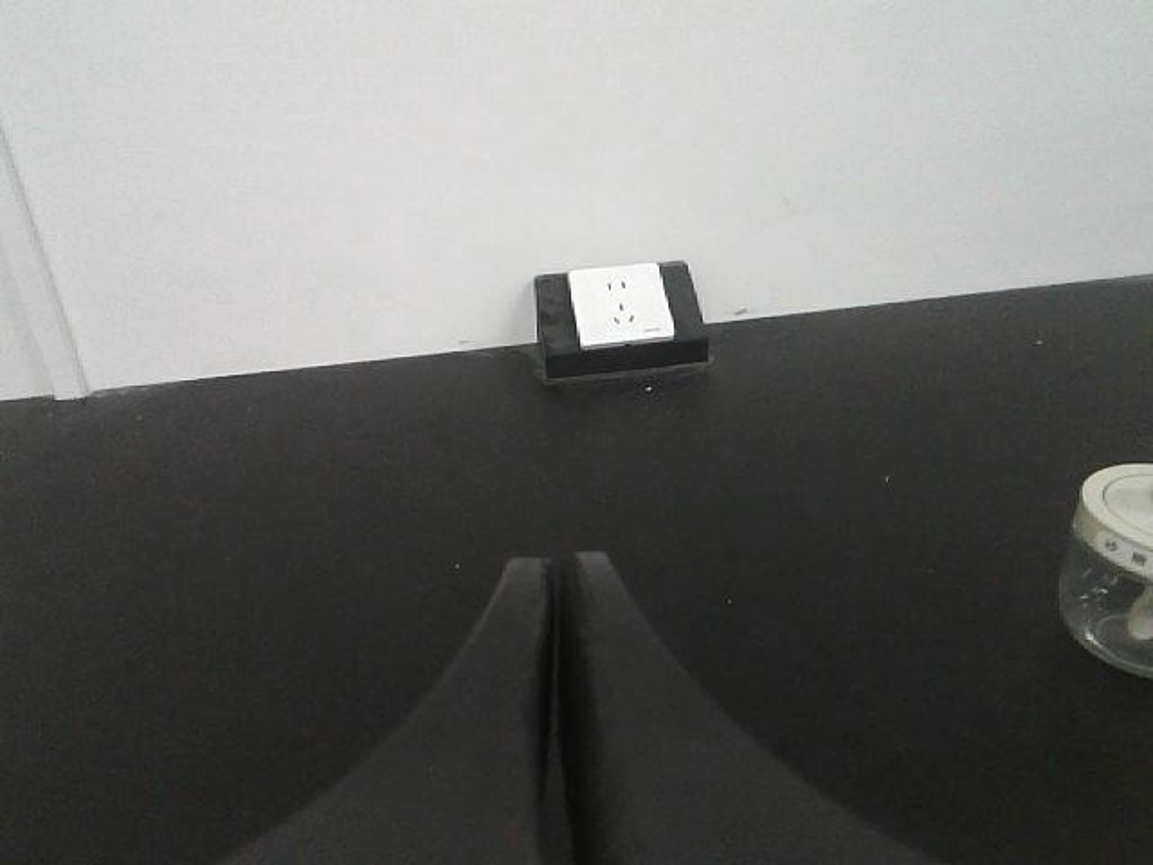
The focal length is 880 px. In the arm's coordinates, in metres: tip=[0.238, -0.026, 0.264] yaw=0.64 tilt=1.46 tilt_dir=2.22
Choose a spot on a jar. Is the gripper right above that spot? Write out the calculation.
Jar: pixel (1107, 575)
Spot straight below the gripper: below the image
Gap right in the image ~ 0.245 m
Gap up in the image ~ 0.228 m
Image right, in the arm's axes = (cos(yaw), sin(yaw)) = (cos(0.64), sin(0.64)) = (0.802, 0.597)
Image up, in the arm's axes = (-sin(yaw), cos(yaw)) = (-0.597, 0.802)
Move = gap right * image right + gap up * image up = 0.245 * (0.802, 0.597) + 0.228 * (-0.597, 0.802) = (0.060, 0.329) m
Goal = tip + move = (0.238, -0.026) + (0.060, 0.329) = (0.298, 0.303) m
Distance to move = sqrt(0.060**2 + 0.329**2) = 0.334 m
Lined up (within 0.02 m)? 0.334 >= 0.02, so no
